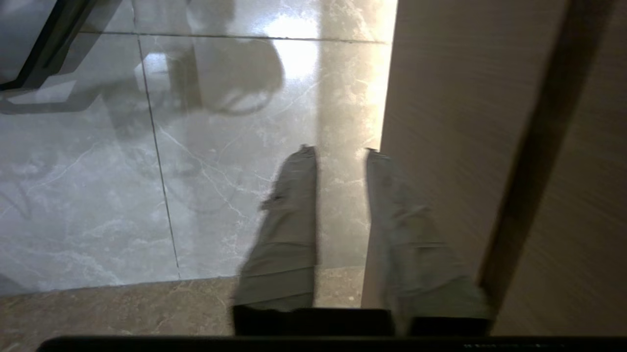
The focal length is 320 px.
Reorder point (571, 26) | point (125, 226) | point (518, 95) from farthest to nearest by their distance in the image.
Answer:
1. point (125, 226)
2. point (518, 95)
3. point (571, 26)

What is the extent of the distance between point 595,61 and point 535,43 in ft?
0.136

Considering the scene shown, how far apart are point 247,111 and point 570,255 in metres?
0.570

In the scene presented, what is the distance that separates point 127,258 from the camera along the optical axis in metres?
0.728

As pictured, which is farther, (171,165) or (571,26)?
(171,165)

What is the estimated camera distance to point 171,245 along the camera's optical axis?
2.382 ft

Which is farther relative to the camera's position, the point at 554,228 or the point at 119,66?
the point at 119,66

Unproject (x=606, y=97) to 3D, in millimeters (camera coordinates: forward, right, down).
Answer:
(153, 140, -39)

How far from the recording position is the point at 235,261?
769 mm

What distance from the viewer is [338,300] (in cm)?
74.3

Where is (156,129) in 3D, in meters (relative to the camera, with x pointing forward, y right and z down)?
(0.633, -0.316, -0.096)

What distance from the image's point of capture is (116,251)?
2.340 ft

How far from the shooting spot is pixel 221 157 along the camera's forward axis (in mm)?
665

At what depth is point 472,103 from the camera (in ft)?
0.833

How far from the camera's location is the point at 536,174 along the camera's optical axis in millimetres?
198

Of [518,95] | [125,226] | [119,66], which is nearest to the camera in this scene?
[518,95]

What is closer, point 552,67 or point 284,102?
point 552,67

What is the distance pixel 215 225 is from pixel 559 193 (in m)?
0.665

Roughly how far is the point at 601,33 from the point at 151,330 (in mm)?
822

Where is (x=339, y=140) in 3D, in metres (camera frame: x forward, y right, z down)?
(0.715, 0.053, -0.085)

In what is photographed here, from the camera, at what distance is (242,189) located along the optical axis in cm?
71.4

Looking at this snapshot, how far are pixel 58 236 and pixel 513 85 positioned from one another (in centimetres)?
84.6

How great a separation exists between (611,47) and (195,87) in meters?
0.602
